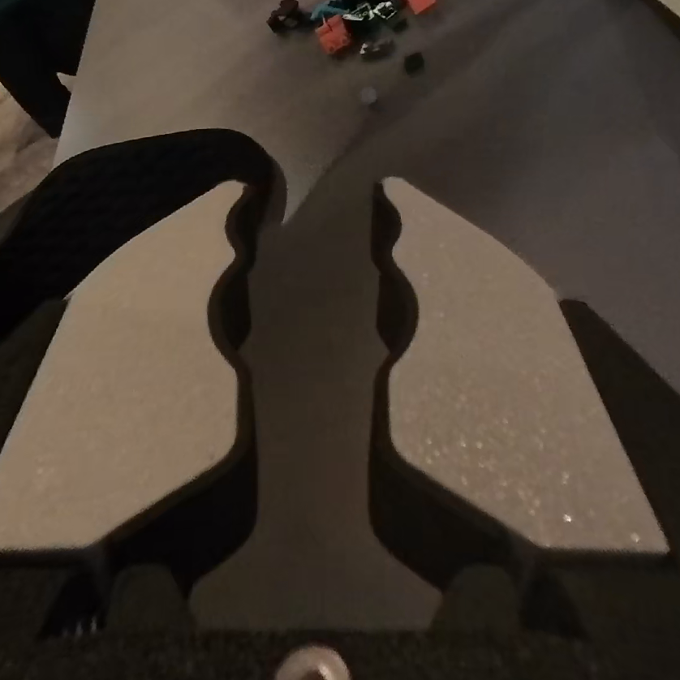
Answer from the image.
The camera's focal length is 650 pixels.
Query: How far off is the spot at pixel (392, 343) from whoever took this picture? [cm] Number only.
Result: 11.5
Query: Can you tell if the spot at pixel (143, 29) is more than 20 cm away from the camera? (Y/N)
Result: Y
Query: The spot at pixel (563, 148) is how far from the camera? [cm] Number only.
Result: 23.1
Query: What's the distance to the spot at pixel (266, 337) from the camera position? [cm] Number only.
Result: 25.8
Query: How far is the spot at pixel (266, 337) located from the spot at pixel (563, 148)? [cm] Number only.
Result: 13.1
